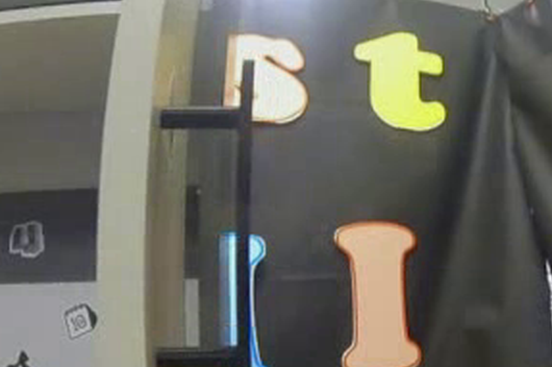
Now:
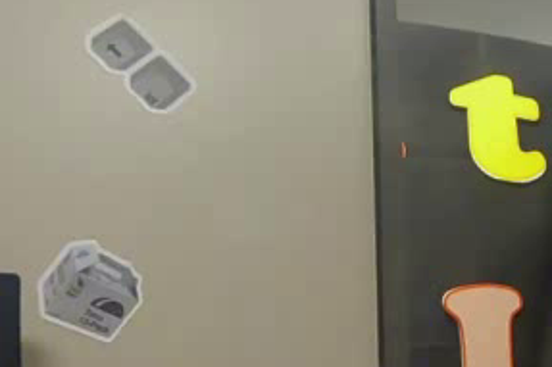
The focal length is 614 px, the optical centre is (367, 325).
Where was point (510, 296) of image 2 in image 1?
[403, 235]
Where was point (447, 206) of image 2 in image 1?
[342, 152]
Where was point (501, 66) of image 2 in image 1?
[408, 24]
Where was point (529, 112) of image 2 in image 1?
[433, 66]
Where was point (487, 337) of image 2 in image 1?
[378, 273]
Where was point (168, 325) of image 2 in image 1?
moved
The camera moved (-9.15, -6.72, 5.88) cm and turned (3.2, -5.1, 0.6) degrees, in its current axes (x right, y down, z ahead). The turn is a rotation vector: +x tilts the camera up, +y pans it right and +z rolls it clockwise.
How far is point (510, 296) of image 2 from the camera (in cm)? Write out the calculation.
Match in image 1: (403, 235)
Lens distortion: too large to triangulate
Depth by eye: about 109.5 cm
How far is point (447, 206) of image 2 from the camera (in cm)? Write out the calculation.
Match in image 1: (342, 152)
Lens distortion: too large to triangulate
Depth by eye: about 109.3 cm
